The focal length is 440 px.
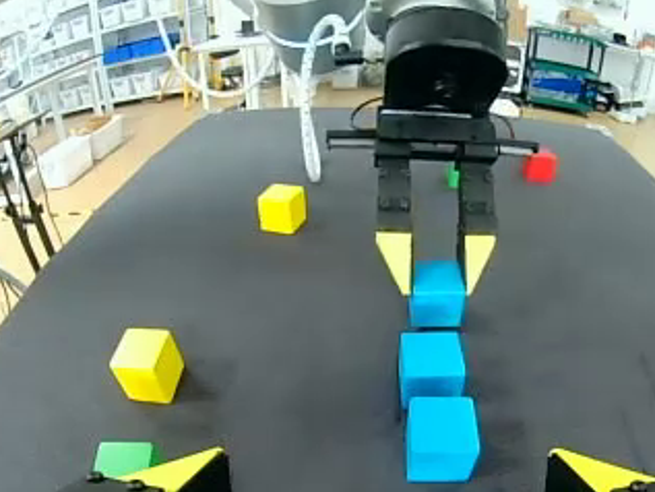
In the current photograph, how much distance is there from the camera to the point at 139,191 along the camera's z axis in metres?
0.47

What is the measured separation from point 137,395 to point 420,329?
0.581 feet

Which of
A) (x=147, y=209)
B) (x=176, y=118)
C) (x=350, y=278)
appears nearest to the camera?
(x=350, y=278)

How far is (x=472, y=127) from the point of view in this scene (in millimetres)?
258

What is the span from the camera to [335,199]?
16.34 inches

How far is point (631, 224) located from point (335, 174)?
1.029 feet

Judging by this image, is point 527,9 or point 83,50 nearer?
point 527,9

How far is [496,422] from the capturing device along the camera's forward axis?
0.20 meters

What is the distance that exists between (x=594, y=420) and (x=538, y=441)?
3.8cm

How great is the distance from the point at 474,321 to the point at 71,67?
11.279ft

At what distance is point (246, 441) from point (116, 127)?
3397mm

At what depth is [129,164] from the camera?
2736mm

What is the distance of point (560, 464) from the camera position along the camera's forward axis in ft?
0.27

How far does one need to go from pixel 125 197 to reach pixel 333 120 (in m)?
0.31

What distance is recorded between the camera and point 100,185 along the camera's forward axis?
8.269 ft

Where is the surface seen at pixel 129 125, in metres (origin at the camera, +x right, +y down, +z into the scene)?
(-1.807, -1.116, 3.560)

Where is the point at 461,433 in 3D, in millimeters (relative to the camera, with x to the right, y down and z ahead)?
(56, 80, 168)

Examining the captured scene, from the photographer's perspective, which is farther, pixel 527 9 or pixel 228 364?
pixel 527 9

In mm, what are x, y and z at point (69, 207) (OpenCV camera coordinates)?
(-1572, -276, 2312)

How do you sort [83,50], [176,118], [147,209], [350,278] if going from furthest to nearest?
[83,50] > [176,118] > [147,209] > [350,278]

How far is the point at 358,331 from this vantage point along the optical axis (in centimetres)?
26.7

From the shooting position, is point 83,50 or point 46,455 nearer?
point 46,455

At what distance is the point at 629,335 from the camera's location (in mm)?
240
